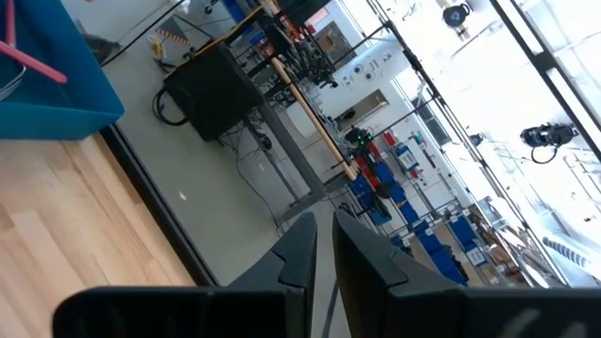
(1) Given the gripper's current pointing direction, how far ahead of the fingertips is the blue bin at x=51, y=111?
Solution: 212 millimeters
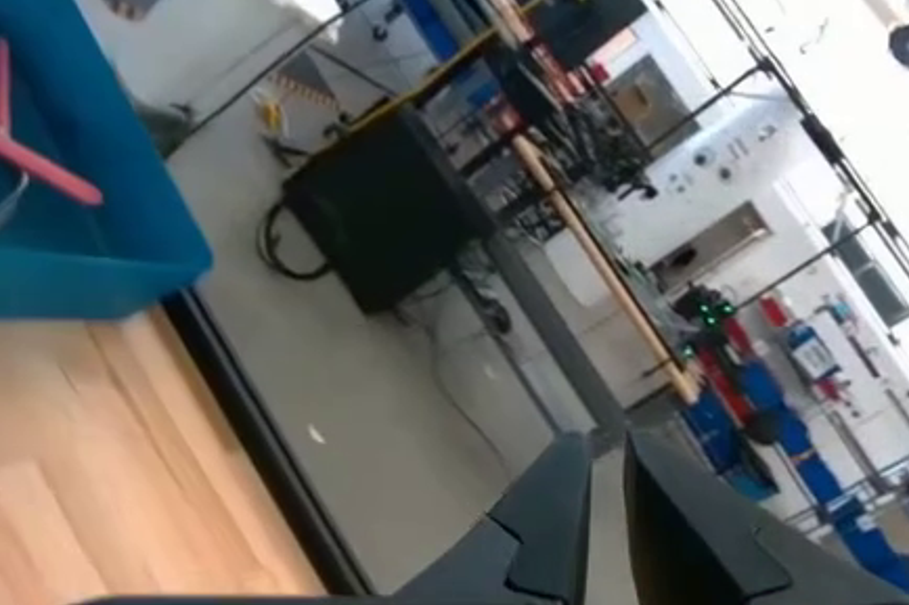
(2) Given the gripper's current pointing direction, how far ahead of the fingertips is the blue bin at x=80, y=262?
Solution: 241 millimeters
